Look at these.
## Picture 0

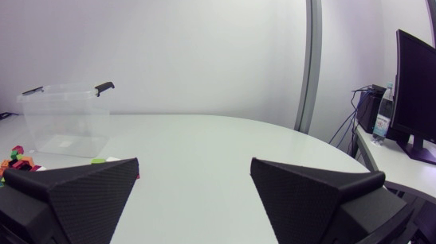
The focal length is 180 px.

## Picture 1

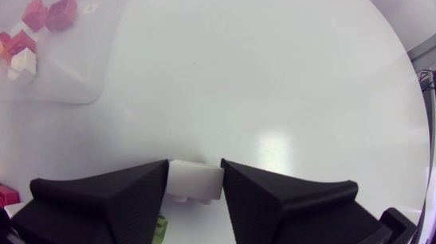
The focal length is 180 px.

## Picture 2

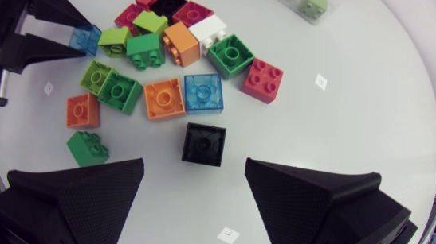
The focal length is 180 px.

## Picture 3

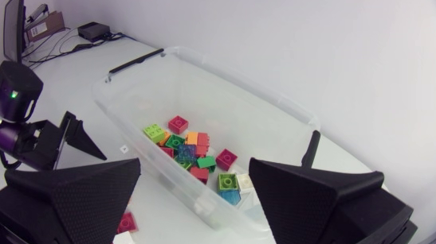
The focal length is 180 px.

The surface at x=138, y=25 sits 65.5 cm from the camera.
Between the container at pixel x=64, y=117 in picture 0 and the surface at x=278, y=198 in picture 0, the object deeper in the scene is the container at pixel x=64, y=117 in picture 0.
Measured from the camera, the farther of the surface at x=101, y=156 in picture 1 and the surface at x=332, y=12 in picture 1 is the surface at x=332, y=12 in picture 1.
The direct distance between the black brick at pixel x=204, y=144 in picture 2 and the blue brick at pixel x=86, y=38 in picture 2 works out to 16.3 cm.
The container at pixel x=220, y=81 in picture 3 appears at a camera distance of 29.5 cm.
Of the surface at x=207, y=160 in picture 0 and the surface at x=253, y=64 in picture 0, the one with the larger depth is the surface at x=253, y=64 in picture 0.
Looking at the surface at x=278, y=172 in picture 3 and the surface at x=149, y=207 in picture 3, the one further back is the surface at x=149, y=207 in picture 3.
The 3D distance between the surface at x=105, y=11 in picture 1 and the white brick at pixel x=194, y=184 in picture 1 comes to 18.9 cm.
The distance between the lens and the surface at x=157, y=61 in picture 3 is 28.5 cm.
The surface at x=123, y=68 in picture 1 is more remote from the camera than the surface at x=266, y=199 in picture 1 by 6.7 cm.
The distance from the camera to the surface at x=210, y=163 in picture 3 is 31.9 cm.
